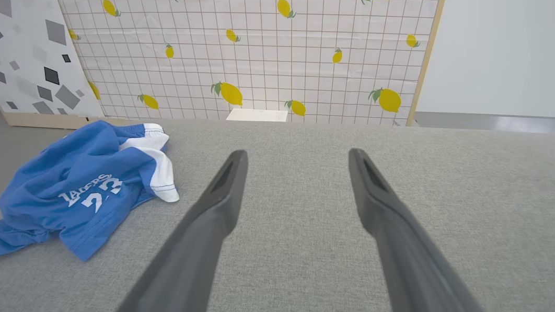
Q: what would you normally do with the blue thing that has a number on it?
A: wear it
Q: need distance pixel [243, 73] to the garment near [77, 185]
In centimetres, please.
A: 72.4
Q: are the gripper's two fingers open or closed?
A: open
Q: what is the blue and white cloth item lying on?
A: it's lying on the grey surface.
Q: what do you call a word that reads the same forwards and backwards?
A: a palindrome
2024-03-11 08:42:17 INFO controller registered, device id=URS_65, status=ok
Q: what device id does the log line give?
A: the device id in the log line is URS_65.
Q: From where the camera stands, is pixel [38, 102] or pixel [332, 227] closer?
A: pixel [332, 227]
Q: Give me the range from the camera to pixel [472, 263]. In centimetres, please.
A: 22.0
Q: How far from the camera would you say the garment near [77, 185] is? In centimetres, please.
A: 25.2
